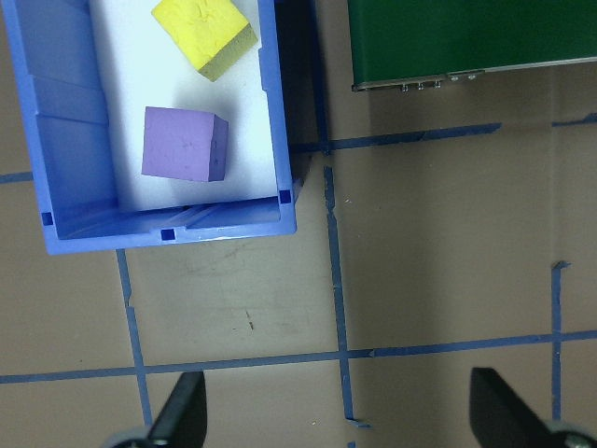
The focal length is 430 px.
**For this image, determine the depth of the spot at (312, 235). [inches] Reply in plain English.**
The z-distance from the camera to the spot at (312, 235) is 18.7 in.

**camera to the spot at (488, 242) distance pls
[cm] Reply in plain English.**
Along the camera's viewing axis, the spot at (488, 242) is 46.6 cm out.

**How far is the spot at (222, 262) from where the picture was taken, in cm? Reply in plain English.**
The depth of the spot at (222, 262) is 48.5 cm.

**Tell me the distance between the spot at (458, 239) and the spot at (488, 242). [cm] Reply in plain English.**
The vector from the spot at (458, 239) to the spot at (488, 242) has a length of 3.2 cm.

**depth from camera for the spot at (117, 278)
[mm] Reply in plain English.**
From the lens, the spot at (117, 278) is about 495 mm away.

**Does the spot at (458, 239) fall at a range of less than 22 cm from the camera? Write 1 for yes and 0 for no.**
0

